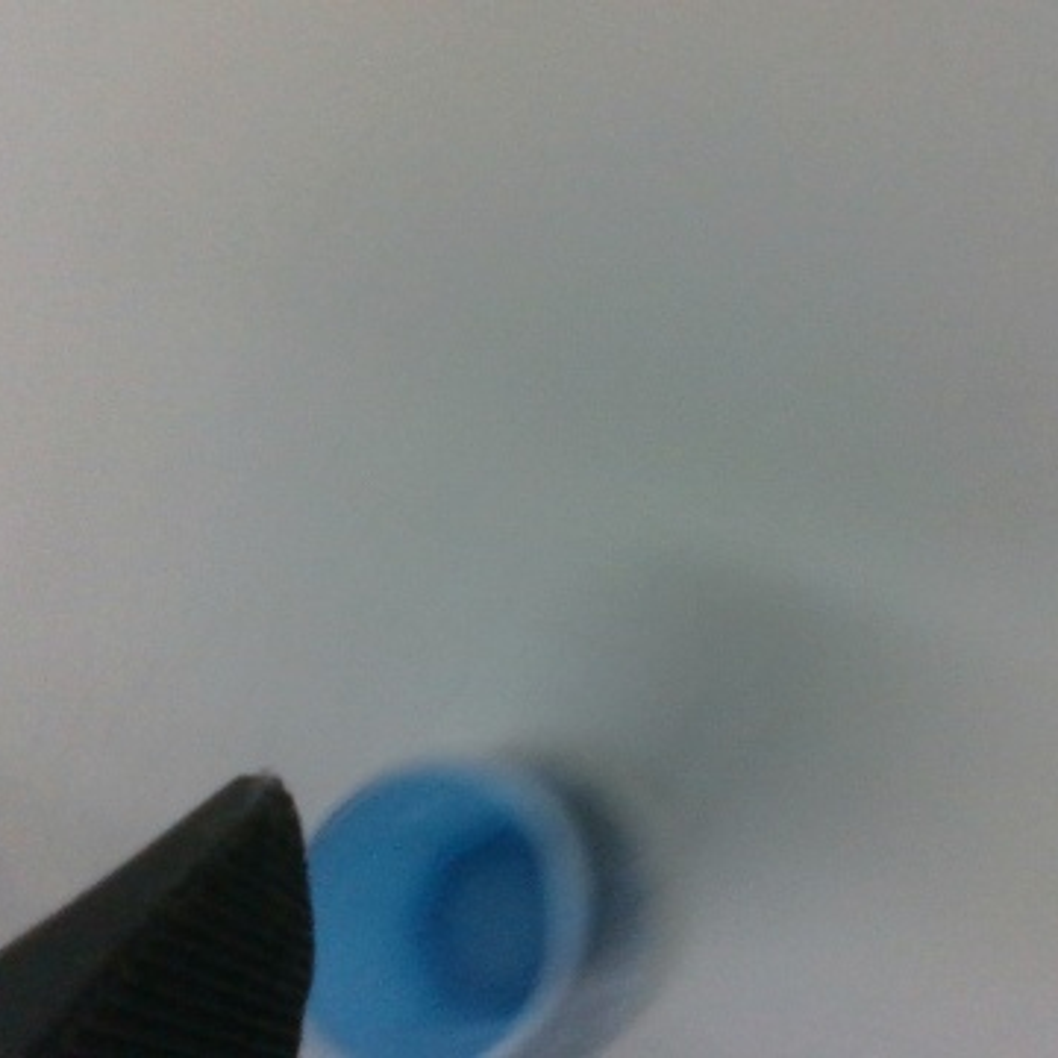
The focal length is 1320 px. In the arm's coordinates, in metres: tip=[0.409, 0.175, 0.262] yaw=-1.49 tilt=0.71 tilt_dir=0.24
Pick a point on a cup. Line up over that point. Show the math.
Cup: pixel (442, 903)
Spot straight below the gripper: (790, 975)
Offset right in the image ~ -0.090 m
Offset up in the image ~ 0.016 m
Image right, in the arm's axes = (cos(yaw), sin(yaw)) = (cos(-1.49), sin(-1.49)) = (0.081, -0.997)
Image up, in the arm's axes = (-sin(yaw), cos(yaw)) = (0.997, 0.081)
Move = offset right * image right + offset up * image up = -0.090 * (0.081, -0.997) + 0.016 * (0.997, 0.081) = (0.009, 0.091) m
Goal = tip + move = (0.409, 0.175) + (0.009, 0.091) = (0.418, 0.266) m
Distance to move = sqrt(0.009**2 + 0.091**2) = 0.091 m
Lined up before the move (within 0.02 m)? 0.091 >= 0.02, so no
